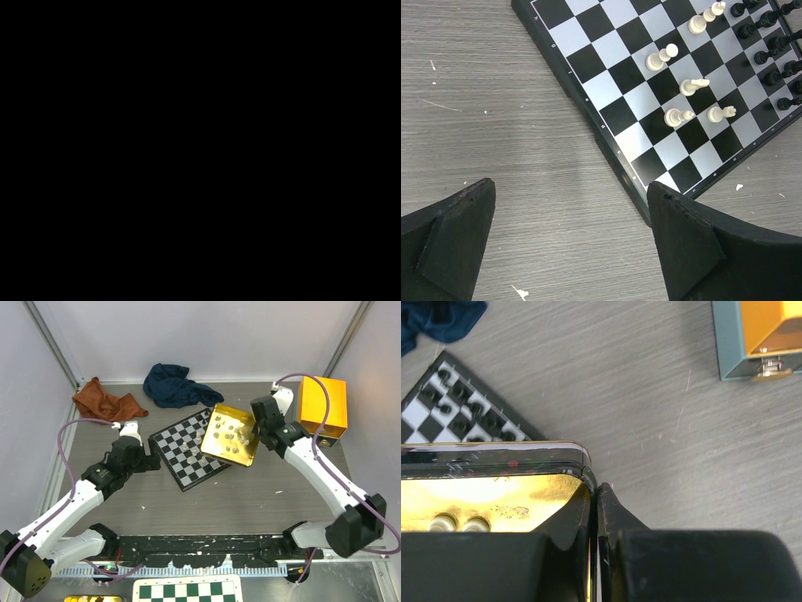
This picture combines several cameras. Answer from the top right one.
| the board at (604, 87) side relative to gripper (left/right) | right |
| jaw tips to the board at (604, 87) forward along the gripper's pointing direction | 0.148m |
